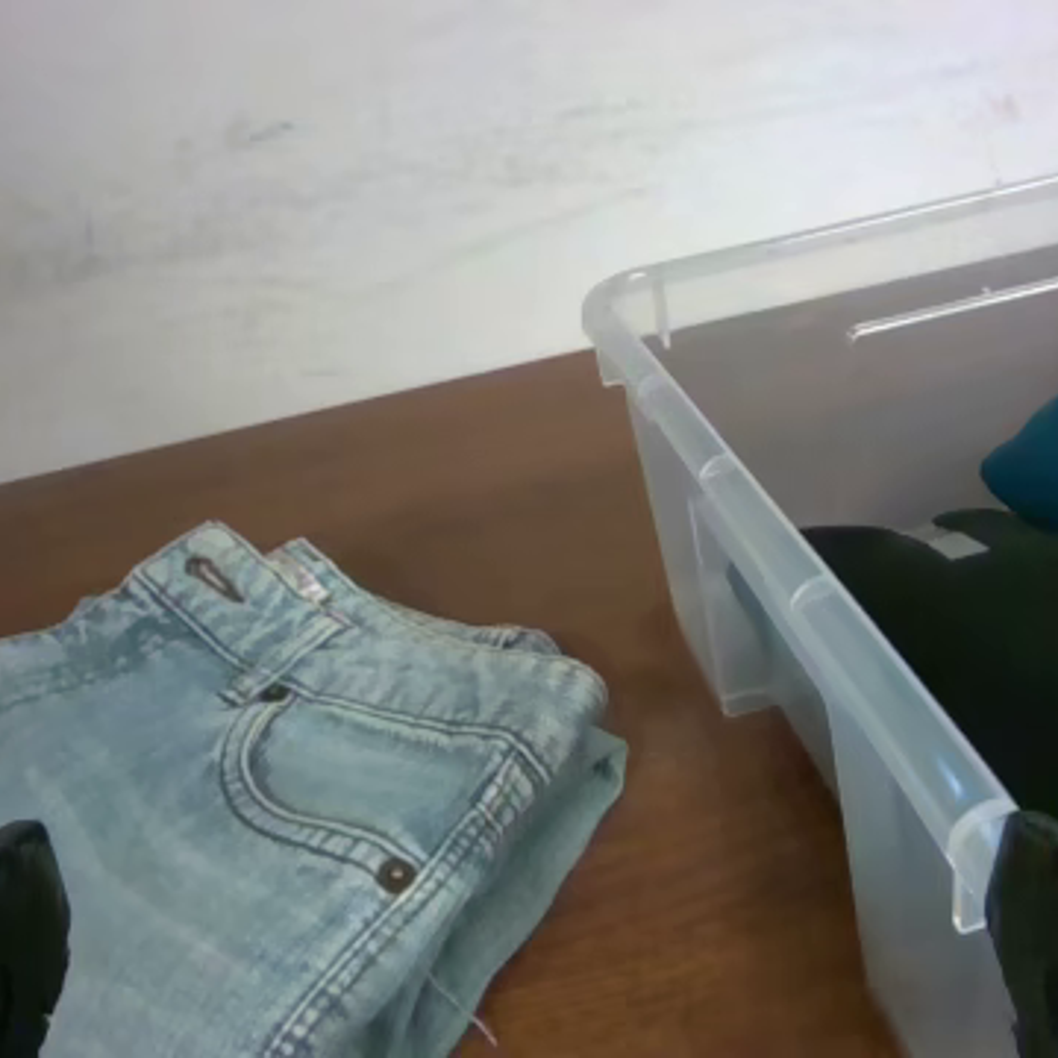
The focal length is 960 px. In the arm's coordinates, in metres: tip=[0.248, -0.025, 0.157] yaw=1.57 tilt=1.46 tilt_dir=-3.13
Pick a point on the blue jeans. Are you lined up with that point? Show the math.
Blue jeans: at (312, 765)
Spot straight below the gripper: below the picture
Error right in the picture ≈ -0.092 m
Error up in the picture ≈ 0.152 m
Picture right, in the arm's axes = (cos(yaw), sin(yaw)) = (cos(1.57), sin(1.57)) = (0.001, 1.000)
Picture up, in the arm's axes = (-sin(yaw), cos(yaw)) = (-1.000, 0.001)
Move = error right * picture right + error up * picture up = -0.092 * (0.001, 1.000) + 0.152 * (-1.000, 0.001) = (-0.152, -0.092) m
Goal = tip + move = (0.248, -0.025) + (-0.152, -0.092) = (0.096, -0.117) m
Distance to move = sqrt((-0.152)^2 + (-0.092)^2) = 0.178 m
Lined up (within 0.02 m)? 0.178 >= 0.02, so no
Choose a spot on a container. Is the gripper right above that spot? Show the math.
Container: at (830, 357)
Spot straight below the gripper: below the picture
Error right in the picture ≈ 0.100 m
Error up in the picture ≈ 0.276 m
Picture right, in the arm's axes = (cos(yaw), sin(yaw)) = (cos(1.57), sin(1.57)) = (0.001, 1.000)
Picture up, in the arm's axes = (-sin(yaw), cos(yaw)) = (-1.000, 0.001)
Move = error right * picture right + error up * picture up = 0.100 * (0.001, 1.000) + 0.276 * (-1.000, 0.001) = (-0.276, 0.100) m
Goal = tip + move = (0.248, -0.025) + (-0.276, 0.100) = (-0.028, 0.075) m
Distance to move = sqrt((-0.276)^2 + 0.100^2) = 0.294 m
Lined up (within 0.02 m)? 0.294 >= 0.02, so no
